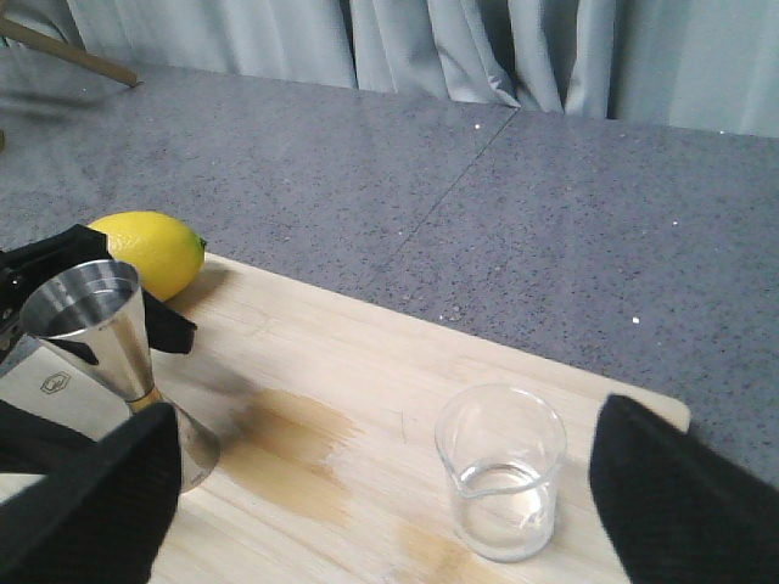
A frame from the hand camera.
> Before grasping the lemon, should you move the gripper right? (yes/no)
No.
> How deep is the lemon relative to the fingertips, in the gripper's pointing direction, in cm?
About 26.4 centimeters.
